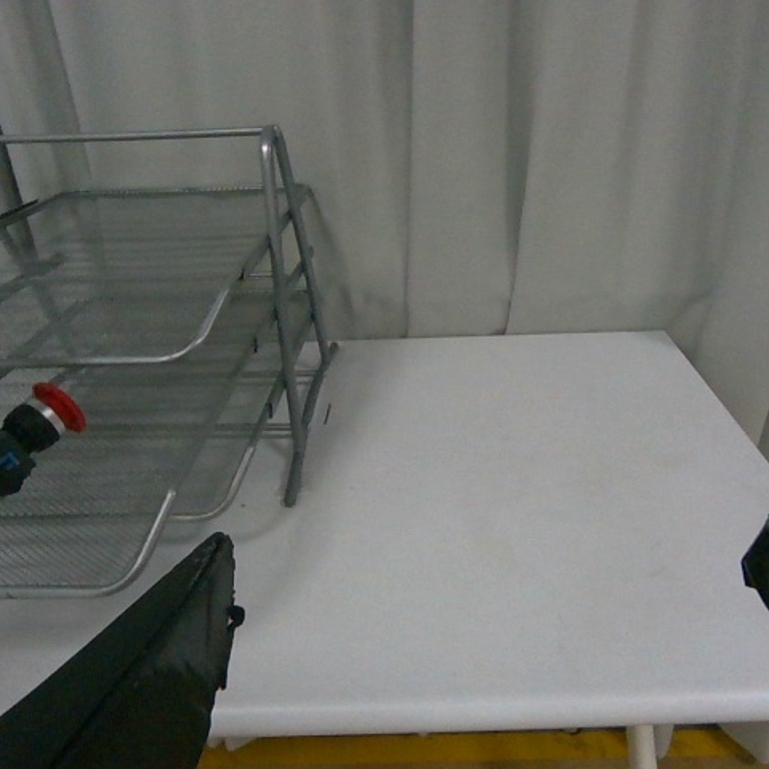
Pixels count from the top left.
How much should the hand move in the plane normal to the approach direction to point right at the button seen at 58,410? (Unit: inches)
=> It's 8.6 in to the left and 4.9 in down in the gripper's frame.
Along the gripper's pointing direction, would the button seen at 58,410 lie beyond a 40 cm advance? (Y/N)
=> N
